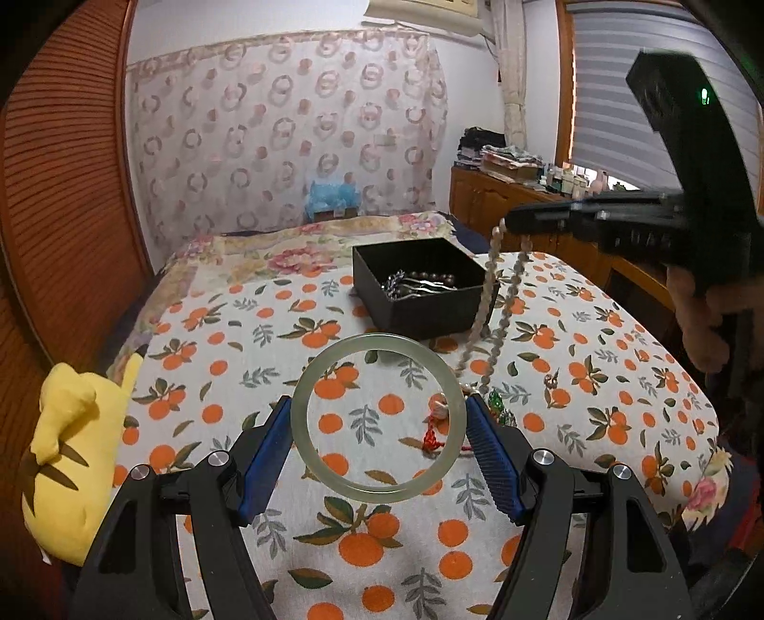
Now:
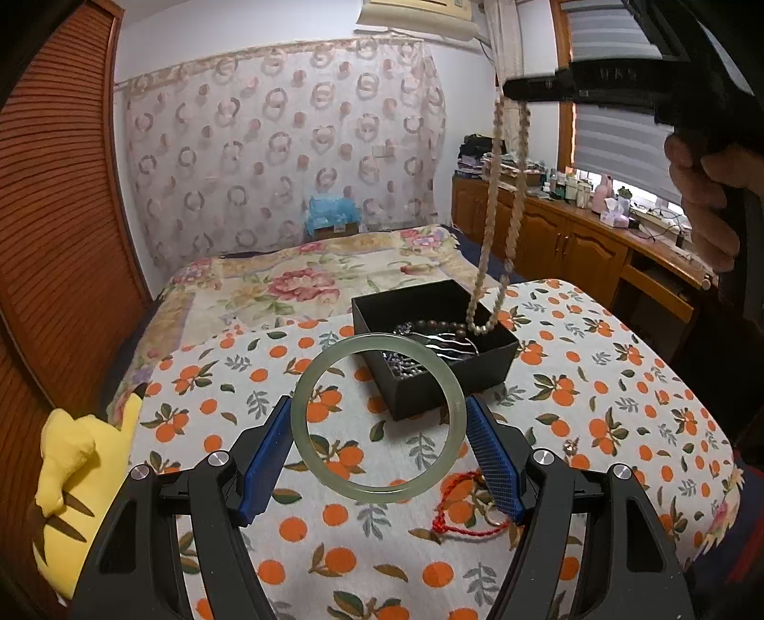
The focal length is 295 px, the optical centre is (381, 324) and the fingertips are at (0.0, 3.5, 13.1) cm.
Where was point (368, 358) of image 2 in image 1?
[366, 297]
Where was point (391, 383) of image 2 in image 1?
[385, 310]
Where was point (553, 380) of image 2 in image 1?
[534, 327]
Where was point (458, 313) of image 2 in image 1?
[448, 268]
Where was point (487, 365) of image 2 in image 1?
[471, 302]
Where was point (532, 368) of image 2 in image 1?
[514, 316]
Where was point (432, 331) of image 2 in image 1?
[423, 279]
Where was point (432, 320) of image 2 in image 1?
[424, 272]
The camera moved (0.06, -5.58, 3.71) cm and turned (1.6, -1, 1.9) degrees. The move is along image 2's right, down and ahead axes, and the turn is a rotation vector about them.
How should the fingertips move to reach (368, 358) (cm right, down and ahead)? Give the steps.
Match in image 1: (366, 297)
Lens distortion: small
With the camera's turn undone = (366, 297) rotated by (-1.6, 1, -1.9) degrees = (370, 306)
Parallax in y = 306 − 358 = -52 px
Pixels from centre = 306 − 324 = -18 px
Depth = (focal length × move down − pixels from centre × move ahead) / parallax = (295 × (-5.58) − (-18) × 3.71) / (-52) = (-1646.1 − (-66.78)) / (-52) = -1579.32 / (-52) = 30.4 cm
Right of the camera = (x − centre x) × depth / focal length = (368 − 381) × 30.4 / 295 = -1.3 cm
Down from the camera = (y − centre y) × depth / focal length = (358 − 324) × 30.4 / 295 = 3.5 cm
From the fingertips = (right, down, depth) − fingertips = (-1.3, 3.5, 30.4) − (0.0, 3.5, 13.1) = (-1.3, 0.0, 17.3) cm
Is that point where the fingertips would close? no
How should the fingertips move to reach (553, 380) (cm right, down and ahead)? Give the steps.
Match in image 1: (534, 327)
Lens distortion: too large to triangulate
Depth by eye ≈ 28.6 cm
Right of the camera ≈ 19.3 cm
Down from the camera ≈ 6.3 cm
From the fingertips = (right, down, depth) − fingertips = (19.3, 6.3, 28.6) − (0.0, 3.5, 13.1) = (19.3, 2.8, 15.5) cm
Is that point where the fingertips would close? no
